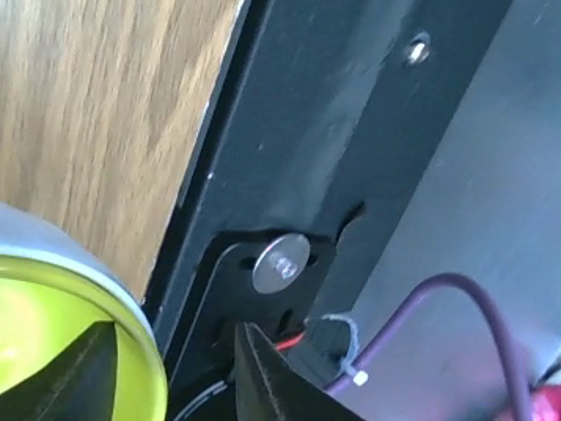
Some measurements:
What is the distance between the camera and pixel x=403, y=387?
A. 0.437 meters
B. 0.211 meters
A
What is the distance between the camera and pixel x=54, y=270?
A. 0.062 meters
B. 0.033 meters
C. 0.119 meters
C
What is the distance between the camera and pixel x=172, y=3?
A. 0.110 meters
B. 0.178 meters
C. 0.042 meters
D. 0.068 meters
B
